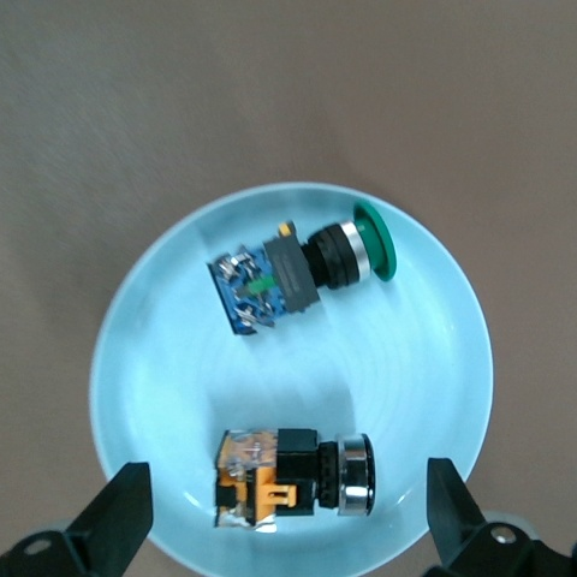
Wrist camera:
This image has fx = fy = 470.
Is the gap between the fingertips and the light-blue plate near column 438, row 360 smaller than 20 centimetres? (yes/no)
yes
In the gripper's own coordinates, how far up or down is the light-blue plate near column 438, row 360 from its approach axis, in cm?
It's 2.1 centimetres up in the gripper's frame.
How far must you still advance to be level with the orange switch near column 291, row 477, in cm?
About 2.5 centimetres, forward only.
